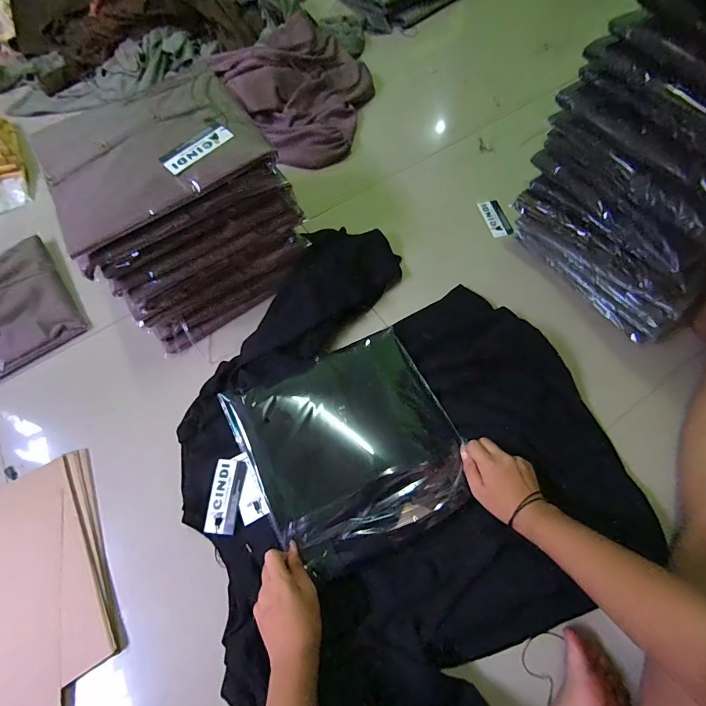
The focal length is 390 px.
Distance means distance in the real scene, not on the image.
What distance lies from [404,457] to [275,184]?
0.403 metres

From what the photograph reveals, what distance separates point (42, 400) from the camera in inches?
23.46

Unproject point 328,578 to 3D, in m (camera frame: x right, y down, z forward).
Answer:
(-0.028, 0.258, 0.442)

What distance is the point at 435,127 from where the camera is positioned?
834mm

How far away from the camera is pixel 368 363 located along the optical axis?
1.877 ft

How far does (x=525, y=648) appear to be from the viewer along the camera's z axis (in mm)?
436

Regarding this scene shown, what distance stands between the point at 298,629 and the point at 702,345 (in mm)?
623

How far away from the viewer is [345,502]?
0.483m

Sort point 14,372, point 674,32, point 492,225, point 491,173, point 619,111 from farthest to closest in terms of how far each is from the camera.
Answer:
point 491,173 > point 492,225 > point 14,372 > point 619,111 > point 674,32

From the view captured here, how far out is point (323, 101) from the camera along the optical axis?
86.2 centimetres

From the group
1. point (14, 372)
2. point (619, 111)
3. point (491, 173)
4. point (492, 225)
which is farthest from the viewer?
point (491, 173)

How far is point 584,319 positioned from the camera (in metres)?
0.621

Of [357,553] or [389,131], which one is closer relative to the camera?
[357,553]

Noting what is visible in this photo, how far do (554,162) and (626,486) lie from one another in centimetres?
46.1

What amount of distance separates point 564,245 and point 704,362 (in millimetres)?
254

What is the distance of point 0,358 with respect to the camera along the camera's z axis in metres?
0.616

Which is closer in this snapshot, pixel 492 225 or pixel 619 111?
pixel 619 111

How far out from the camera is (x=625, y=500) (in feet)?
1.555

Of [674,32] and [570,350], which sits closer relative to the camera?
[674,32]

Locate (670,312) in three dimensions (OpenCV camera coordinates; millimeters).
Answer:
(442, -57, 536)

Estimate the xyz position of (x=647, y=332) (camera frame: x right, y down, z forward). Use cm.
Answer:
(43.9, -3.1, 57.4)

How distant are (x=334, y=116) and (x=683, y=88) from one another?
2.098 ft

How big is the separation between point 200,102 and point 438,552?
65.5cm
